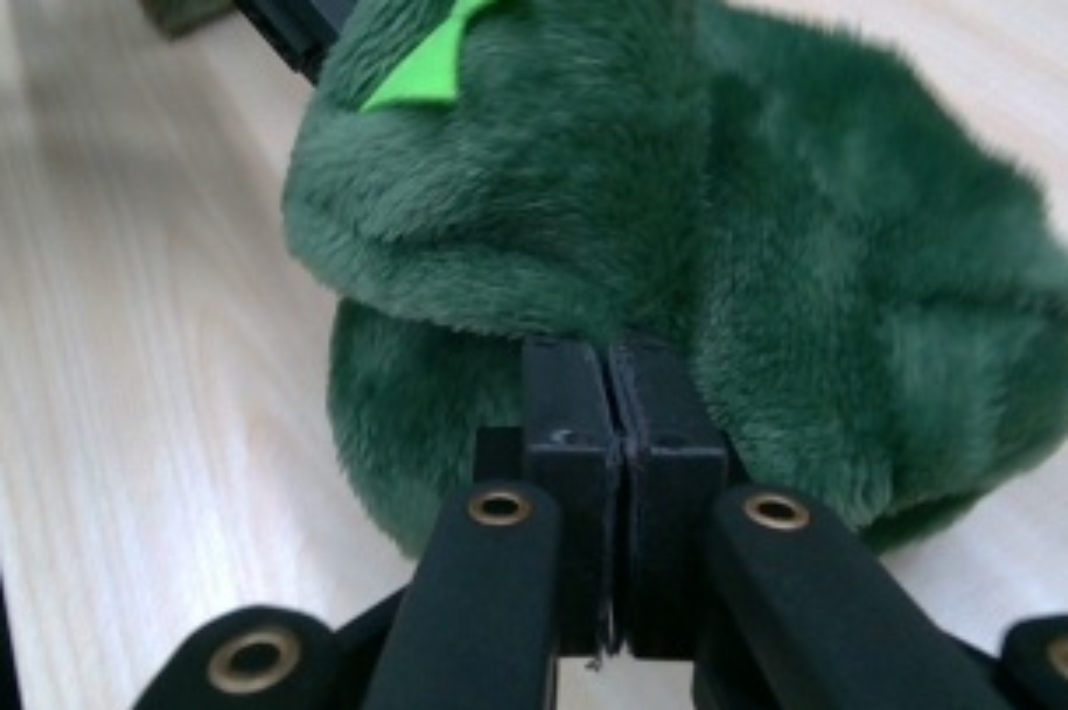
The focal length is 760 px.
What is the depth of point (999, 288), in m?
0.105
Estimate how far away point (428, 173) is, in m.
0.110
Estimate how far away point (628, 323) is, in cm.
9.9
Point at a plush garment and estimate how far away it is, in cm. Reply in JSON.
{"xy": [695, 180], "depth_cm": 9.9}
